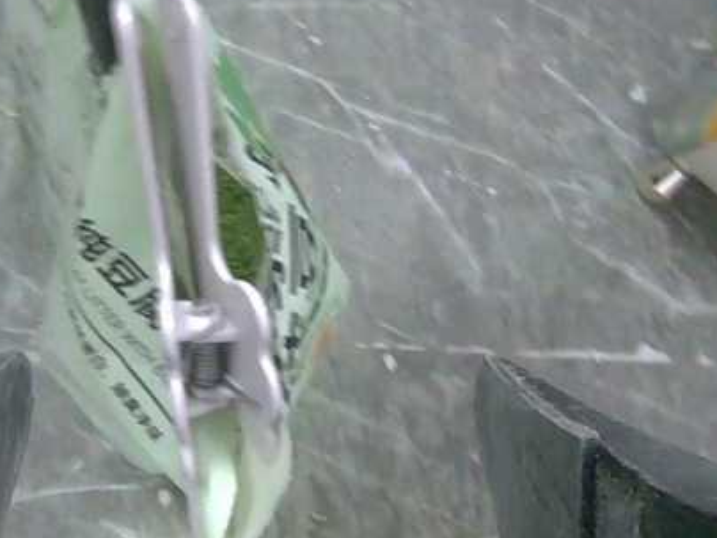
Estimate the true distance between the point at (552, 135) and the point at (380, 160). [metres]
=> It's about 0.119 metres.
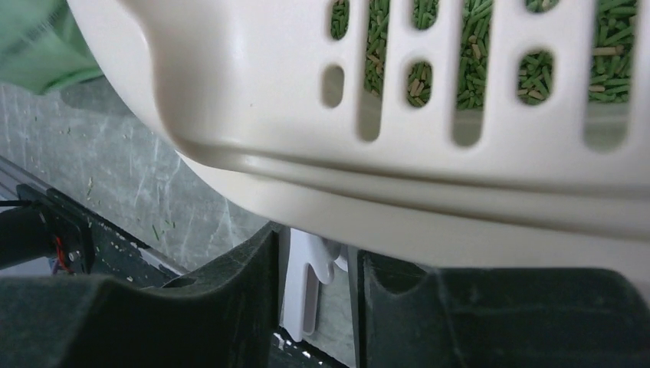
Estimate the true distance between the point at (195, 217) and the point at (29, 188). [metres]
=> It's about 0.358 metres.
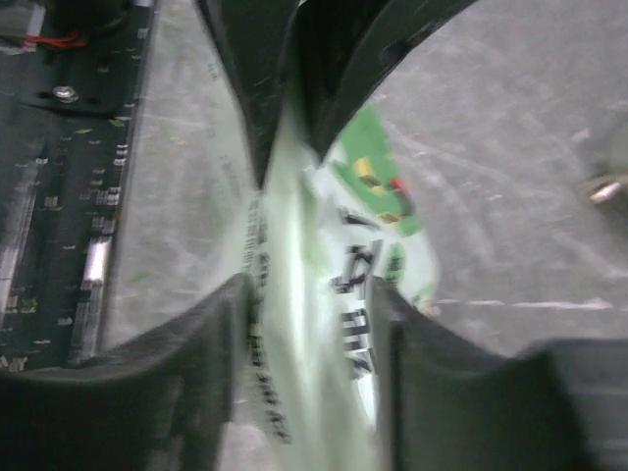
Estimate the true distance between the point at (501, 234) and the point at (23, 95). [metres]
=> It's about 0.420 metres.
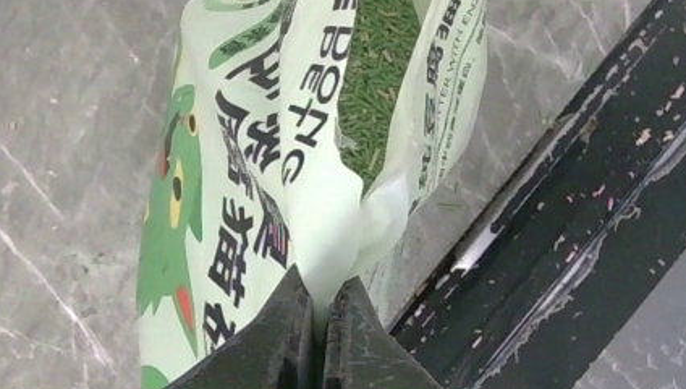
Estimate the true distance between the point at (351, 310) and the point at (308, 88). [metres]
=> It's about 0.059 metres.
